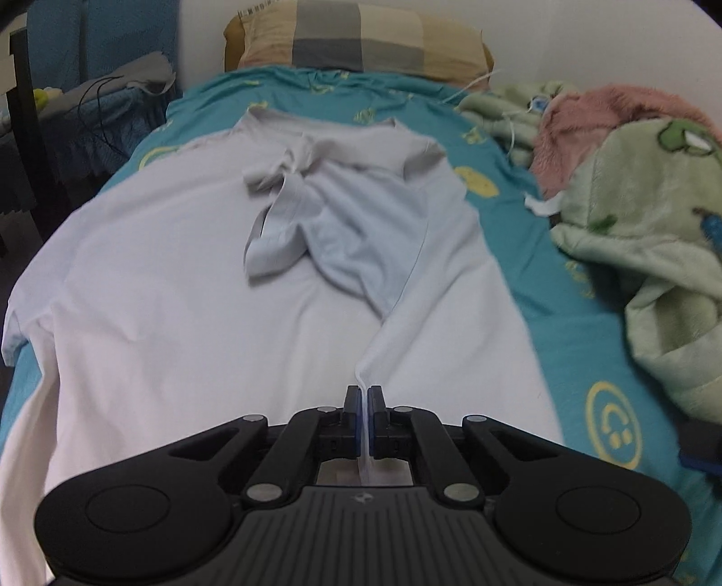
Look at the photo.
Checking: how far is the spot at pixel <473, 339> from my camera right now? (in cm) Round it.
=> The spot at pixel <473, 339> sits about 19 cm away.
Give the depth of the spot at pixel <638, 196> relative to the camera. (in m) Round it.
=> Approximately 0.28 m.
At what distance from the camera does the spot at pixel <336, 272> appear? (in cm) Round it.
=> Looks like 22 cm.
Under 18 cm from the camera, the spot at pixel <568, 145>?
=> No.
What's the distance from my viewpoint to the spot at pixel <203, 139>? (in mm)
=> Looks like 331 mm.
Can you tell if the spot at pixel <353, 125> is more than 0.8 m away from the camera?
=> No.
